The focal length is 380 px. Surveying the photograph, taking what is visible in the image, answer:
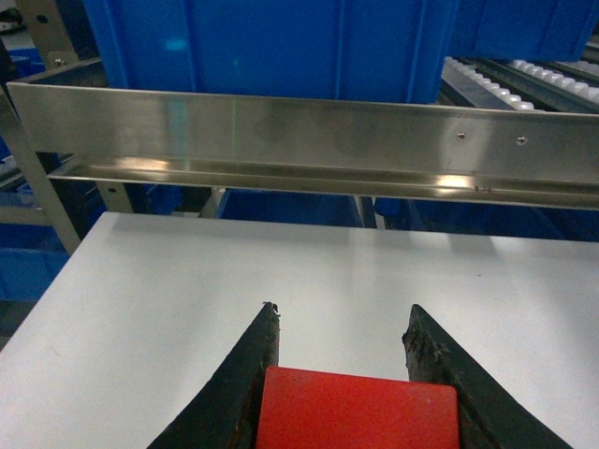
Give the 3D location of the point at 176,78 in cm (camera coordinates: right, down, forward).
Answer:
(-12.4, -14.7, 35.2)

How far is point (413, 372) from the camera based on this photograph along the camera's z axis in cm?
8.2

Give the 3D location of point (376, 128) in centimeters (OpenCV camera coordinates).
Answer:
(6.6, -10.0, 35.7)

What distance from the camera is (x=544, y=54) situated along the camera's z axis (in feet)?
2.546

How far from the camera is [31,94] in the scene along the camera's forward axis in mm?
356

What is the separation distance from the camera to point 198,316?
389mm

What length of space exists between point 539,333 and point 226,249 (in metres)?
0.359

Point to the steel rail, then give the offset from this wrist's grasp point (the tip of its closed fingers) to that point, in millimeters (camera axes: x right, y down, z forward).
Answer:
(309, 140), offset (-7, -114, 266)

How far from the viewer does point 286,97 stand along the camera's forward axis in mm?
344

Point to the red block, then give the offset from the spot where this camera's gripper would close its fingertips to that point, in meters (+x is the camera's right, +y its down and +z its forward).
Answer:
(356, 410), offset (-0.001, 0.008, -0.037)

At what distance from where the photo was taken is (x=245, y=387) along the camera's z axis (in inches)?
2.60

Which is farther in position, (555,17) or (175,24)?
(555,17)

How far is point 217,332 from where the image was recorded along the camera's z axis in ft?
1.232

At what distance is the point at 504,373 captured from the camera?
35.3 centimetres

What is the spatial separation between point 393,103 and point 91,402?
1.244 ft

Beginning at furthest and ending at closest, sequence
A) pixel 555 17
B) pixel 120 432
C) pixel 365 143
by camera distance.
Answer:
pixel 555 17 → pixel 365 143 → pixel 120 432

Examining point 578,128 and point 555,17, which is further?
point 555,17

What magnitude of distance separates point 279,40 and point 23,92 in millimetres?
251

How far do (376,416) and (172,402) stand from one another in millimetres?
315
